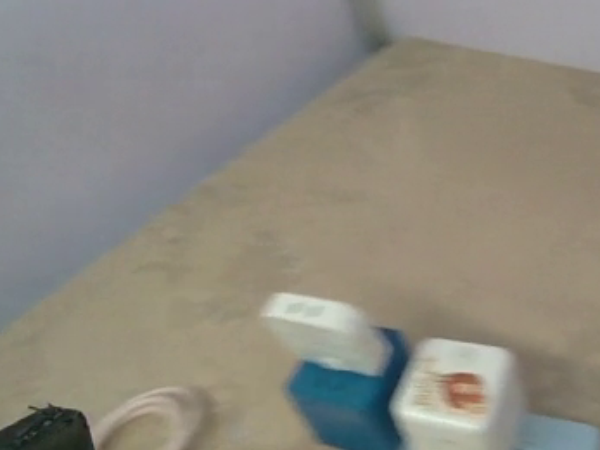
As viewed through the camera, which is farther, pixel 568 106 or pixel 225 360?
pixel 568 106

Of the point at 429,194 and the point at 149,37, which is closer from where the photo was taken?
the point at 429,194

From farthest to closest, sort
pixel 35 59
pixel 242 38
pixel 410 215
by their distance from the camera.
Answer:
pixel 242 38 → pixel 35 59 → pixel 410 215

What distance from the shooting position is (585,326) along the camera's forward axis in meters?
0.464

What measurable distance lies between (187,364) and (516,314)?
0.276 m

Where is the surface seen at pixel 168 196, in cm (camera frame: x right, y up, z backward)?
(-15.6, 3.5, -84.6)

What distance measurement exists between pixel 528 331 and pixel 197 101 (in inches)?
19.90

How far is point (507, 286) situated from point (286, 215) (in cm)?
25.6

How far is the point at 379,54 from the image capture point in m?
0.895

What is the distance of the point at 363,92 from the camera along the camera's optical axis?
83.0 centimetres

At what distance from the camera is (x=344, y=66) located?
940 mm

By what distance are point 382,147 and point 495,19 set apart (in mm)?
209

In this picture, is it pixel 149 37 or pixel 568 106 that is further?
pixel 149 37

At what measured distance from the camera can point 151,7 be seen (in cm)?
76.0

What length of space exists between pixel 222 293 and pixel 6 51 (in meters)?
0.319

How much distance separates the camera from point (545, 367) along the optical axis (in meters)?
0.452

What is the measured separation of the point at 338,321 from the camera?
36.2 centimetres

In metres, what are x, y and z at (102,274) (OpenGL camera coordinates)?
(-0.202, -0.051, -0.736)

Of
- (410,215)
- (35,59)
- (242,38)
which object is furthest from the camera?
(242,38)

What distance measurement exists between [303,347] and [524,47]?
515 millimetres

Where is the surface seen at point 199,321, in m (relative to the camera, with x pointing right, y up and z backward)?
(-0.087, -0.085, -0.622)

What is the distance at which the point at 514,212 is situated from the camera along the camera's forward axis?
577 millimetres

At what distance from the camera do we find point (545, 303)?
492mm
